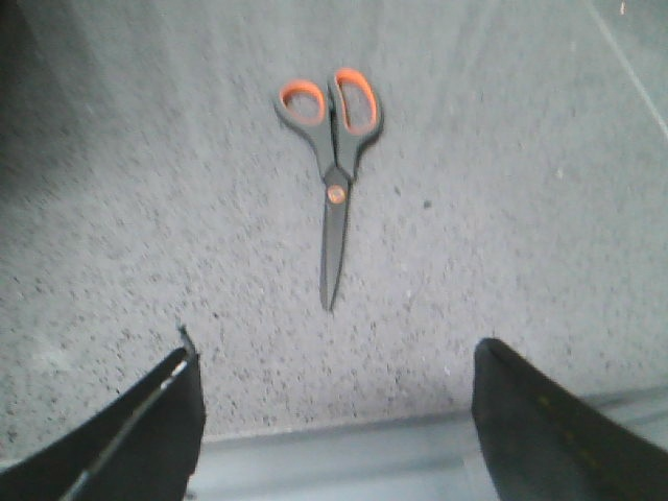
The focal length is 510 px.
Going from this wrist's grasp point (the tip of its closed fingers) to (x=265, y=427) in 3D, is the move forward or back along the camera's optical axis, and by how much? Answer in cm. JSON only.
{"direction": "forward", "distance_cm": 14.8}

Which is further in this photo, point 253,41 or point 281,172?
point 253,41

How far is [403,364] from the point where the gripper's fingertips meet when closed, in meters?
0.179

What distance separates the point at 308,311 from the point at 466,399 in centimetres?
10.0

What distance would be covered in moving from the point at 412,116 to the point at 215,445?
10.20 inches

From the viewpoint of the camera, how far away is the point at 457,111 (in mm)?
389

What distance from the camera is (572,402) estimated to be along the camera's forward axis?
0.086 meters

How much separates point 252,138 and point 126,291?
0.134 meters

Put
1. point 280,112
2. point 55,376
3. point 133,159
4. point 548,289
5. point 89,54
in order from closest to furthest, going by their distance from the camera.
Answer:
point 55,376 → point 548,289 → point 133,159 → point 280,112 → point 89,54

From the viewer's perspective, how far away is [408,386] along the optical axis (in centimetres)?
28.2

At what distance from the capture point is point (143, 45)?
1.307ft

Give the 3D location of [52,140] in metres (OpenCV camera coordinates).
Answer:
(-0.191, -0.066, 0.345)

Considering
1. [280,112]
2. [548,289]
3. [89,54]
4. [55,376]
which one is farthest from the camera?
[89,54]

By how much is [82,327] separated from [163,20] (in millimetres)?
260

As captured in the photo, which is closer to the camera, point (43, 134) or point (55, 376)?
point (55, 376)

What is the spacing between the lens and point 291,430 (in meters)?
0.265

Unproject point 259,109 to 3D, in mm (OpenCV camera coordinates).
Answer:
(-57, -95, 374)

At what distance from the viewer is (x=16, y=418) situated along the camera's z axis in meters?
0.259

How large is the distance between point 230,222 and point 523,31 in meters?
0.310

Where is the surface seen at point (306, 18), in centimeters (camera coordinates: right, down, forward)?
(-2.7, -18.5, 42.9)

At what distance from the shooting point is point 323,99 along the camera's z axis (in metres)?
0.371

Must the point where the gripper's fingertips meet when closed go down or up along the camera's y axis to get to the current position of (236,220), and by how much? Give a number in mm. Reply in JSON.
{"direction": "up", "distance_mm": 44}

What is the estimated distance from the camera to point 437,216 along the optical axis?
34.0cm

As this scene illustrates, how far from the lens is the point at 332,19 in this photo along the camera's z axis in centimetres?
43.2

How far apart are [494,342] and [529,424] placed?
0.085ft

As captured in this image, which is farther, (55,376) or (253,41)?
(253,41)

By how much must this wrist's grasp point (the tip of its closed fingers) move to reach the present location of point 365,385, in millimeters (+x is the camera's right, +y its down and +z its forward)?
(15, 48, 163)
